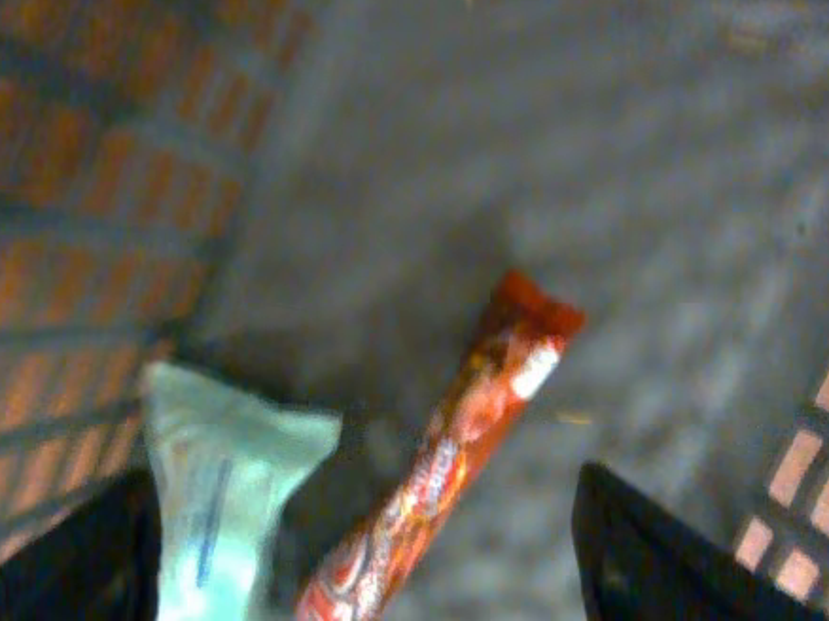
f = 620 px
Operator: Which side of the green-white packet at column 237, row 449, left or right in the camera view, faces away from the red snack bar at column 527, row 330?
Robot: Left.
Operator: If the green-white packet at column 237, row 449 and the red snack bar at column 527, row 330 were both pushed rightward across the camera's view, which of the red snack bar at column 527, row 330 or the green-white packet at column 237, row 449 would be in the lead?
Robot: The red snack bar.
